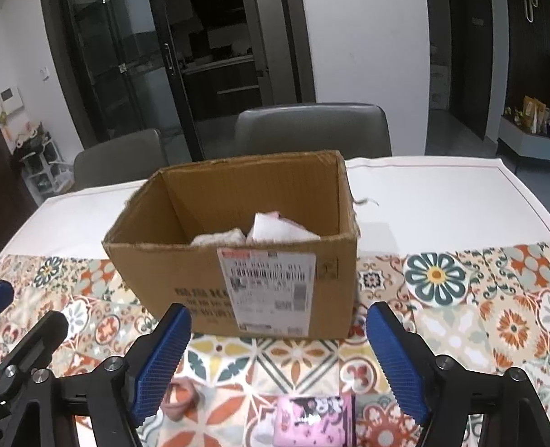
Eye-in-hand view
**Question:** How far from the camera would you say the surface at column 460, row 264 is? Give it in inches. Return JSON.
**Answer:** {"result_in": 13}

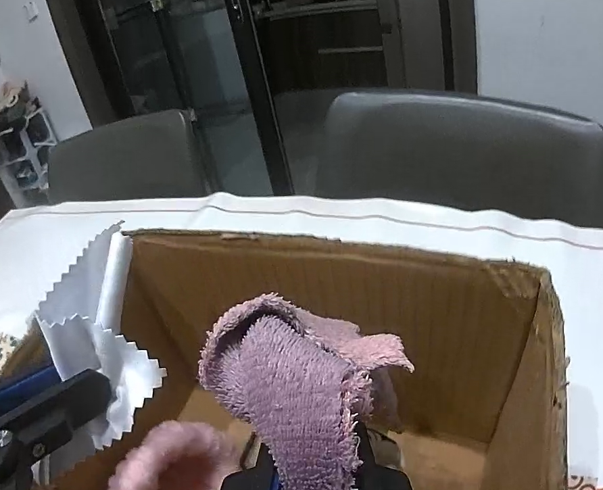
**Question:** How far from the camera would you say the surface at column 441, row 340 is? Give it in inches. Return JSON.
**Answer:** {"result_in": 7}

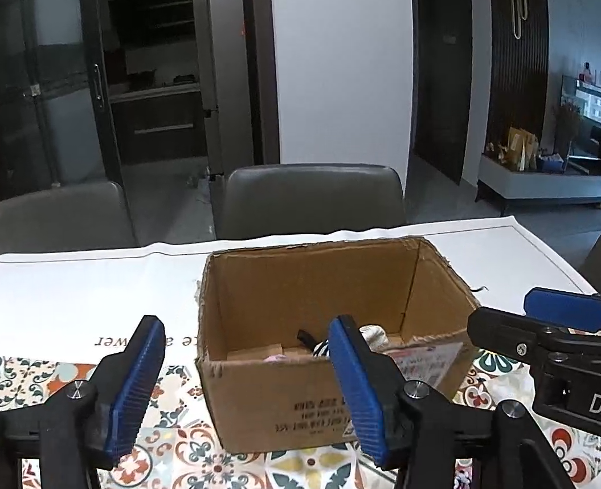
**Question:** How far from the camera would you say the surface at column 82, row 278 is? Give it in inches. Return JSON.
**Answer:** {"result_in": 21}

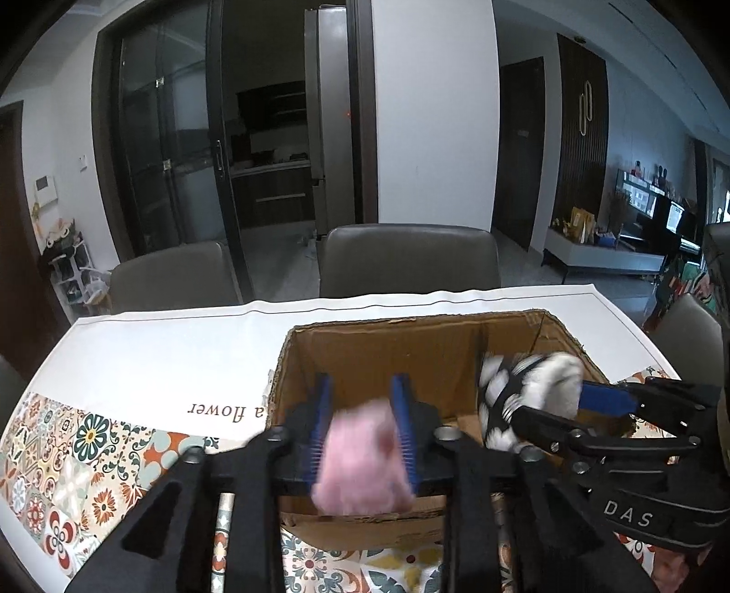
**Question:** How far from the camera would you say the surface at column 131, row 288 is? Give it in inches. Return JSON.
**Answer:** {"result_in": 20}

